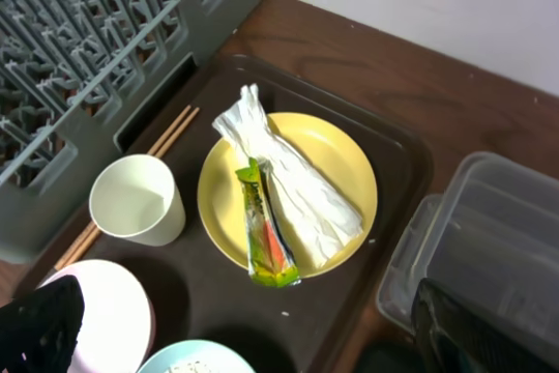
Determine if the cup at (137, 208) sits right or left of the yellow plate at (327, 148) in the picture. left
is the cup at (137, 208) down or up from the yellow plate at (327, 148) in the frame down
